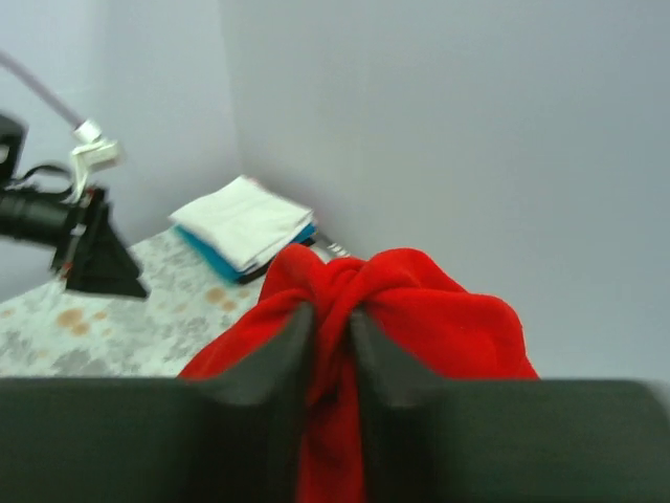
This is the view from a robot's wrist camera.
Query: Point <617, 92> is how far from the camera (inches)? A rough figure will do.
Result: 16
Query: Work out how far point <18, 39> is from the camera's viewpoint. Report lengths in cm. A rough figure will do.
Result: 63
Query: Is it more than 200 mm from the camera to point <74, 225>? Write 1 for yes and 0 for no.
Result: 1
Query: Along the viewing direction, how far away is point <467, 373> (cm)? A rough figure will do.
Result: 13
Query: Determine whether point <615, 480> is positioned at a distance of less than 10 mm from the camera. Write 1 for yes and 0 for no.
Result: 0
